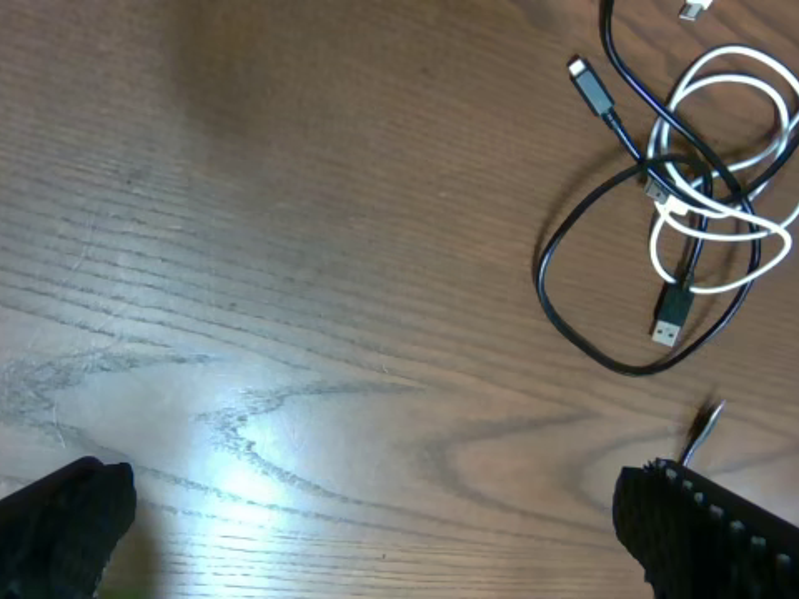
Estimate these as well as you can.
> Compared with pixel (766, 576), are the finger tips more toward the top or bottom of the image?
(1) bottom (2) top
2
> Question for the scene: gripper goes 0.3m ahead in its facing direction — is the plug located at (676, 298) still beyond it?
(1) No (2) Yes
1
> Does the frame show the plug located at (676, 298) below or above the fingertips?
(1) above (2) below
1
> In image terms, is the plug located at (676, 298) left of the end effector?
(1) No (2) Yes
1
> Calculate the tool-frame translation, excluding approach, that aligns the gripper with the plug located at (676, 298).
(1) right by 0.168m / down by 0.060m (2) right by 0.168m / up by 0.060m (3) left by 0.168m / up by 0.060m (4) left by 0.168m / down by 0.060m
1
